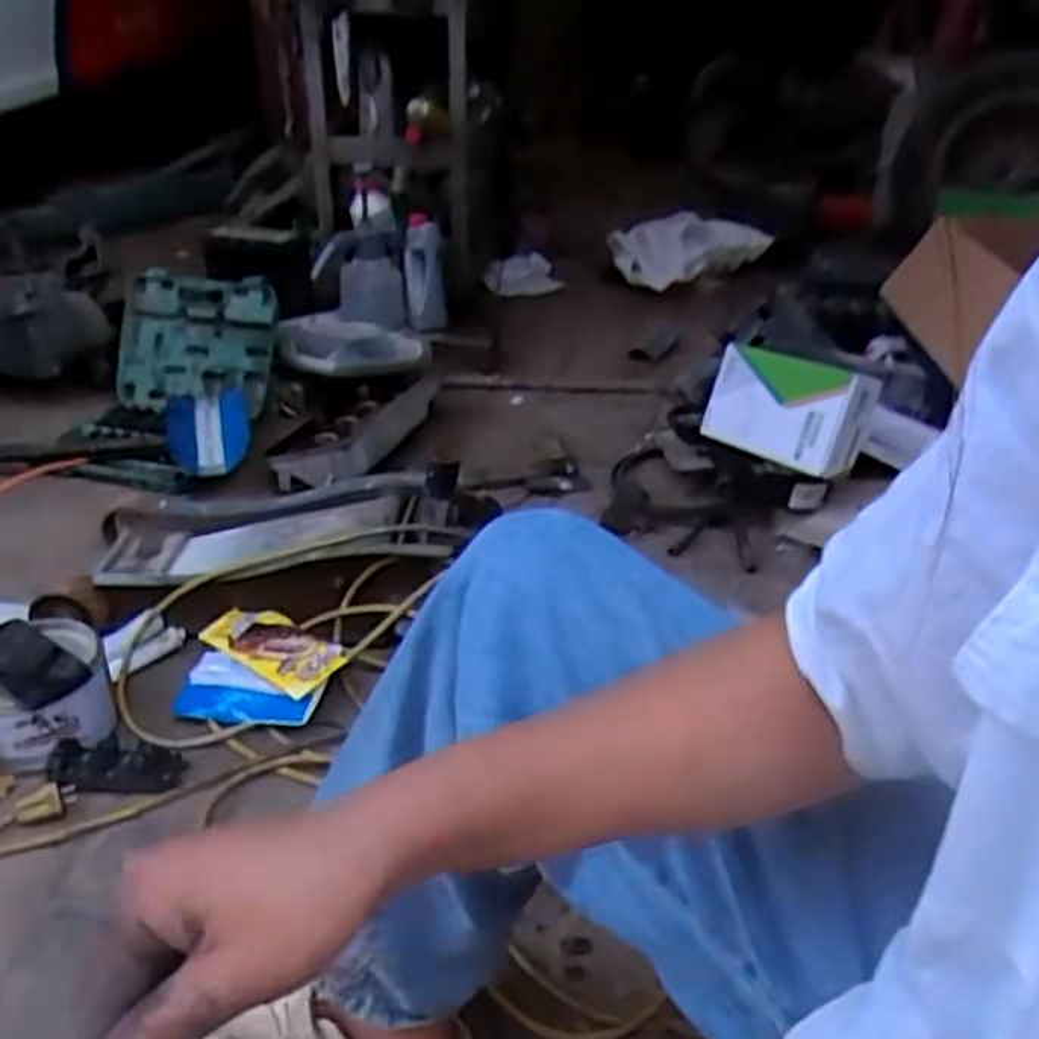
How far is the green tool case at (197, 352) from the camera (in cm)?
170.6
